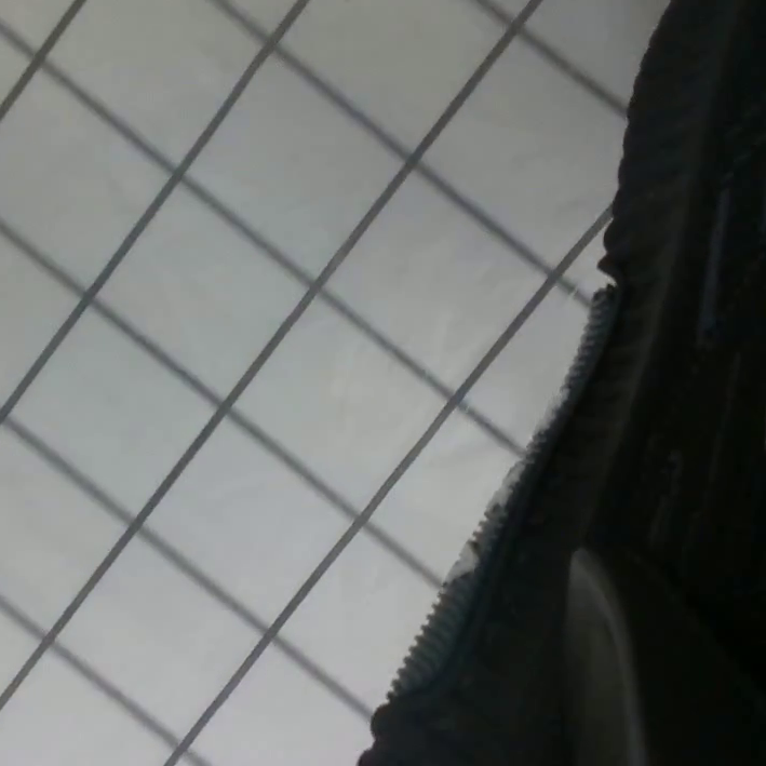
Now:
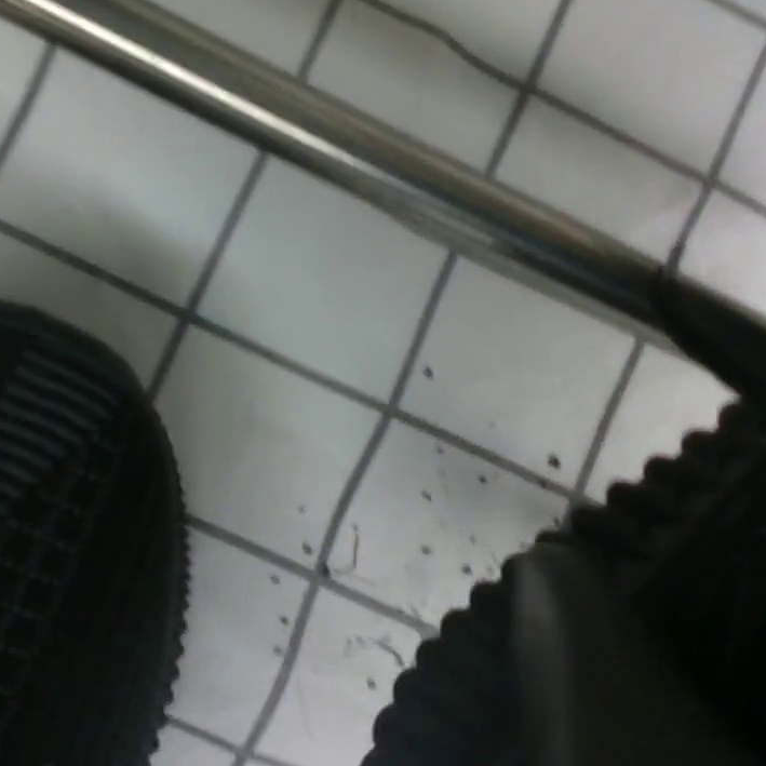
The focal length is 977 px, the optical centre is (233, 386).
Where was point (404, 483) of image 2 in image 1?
out of view
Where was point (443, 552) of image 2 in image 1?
out of view
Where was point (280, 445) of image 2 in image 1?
out of view
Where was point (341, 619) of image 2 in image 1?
out of view
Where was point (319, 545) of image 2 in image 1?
out of view
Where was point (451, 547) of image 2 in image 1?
out of view
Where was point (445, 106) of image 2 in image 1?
out of view
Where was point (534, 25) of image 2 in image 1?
out of view
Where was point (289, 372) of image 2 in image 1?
out of view
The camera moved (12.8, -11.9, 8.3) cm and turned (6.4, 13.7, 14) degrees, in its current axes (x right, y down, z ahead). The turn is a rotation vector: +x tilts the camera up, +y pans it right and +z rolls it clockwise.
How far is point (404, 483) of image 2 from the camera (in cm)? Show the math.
Match in image 1: out of view, so can't triangulate
Depth ≈ 20.9 cm
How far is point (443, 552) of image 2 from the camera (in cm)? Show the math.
Match in image 1: out of view, so can't triangulate
Depth ≈ 21.0 cm
